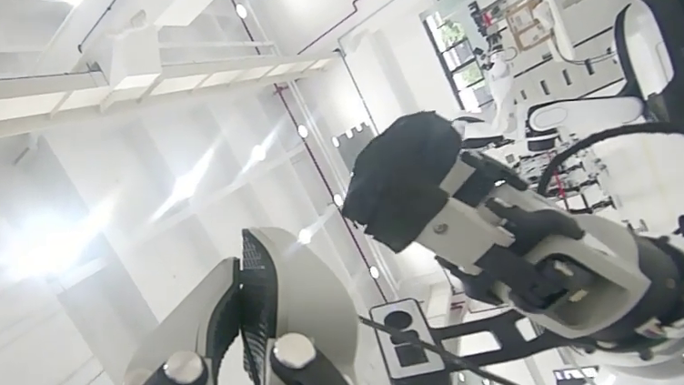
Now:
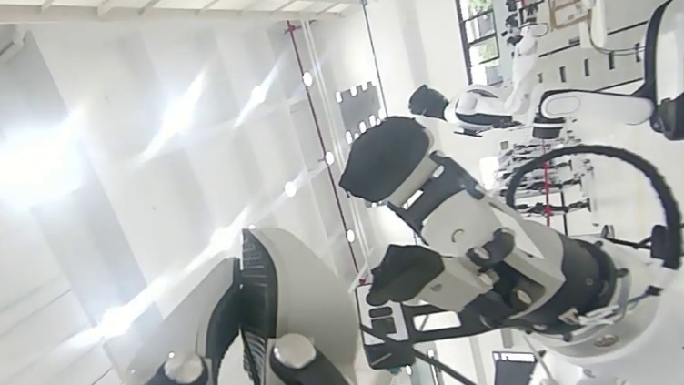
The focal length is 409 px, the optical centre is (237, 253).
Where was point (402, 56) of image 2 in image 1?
[389, 95]
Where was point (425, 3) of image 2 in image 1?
[399, 45]
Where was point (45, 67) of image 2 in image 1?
[58, 164]
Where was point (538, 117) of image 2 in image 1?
[529, 132]
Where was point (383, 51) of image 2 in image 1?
[370, 93]
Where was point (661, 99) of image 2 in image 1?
[647, 95]
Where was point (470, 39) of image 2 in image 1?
[452, 67]
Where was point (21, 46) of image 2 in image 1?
[35, 150]
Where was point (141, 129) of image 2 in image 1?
[152, 204]
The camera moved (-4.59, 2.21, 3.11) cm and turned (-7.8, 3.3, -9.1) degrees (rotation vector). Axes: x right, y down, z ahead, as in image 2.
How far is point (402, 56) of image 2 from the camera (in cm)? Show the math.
Same point in image 1: (389, 95)
Lens distortion: small
With the camera's turn undone = (389, 95) rotated by (7.8, -3.3, 9.1) degrees = (399, 58)
Disparity in x = 399 − 402 = -3 px, too small to triangulate
Estimated depth ≈ 756.9 cm
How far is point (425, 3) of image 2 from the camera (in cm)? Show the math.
Same point in image 1: (399, 45)
Lens distortion: small
With the camera's turn undone = (399, 45) rotated by (7.8, -3.3, 9.1) degrees = (421, 5)
Disparity in x = 421 − 425 = -4 px, too small to triangulate
Estimated depth ≈ 702.3 cm
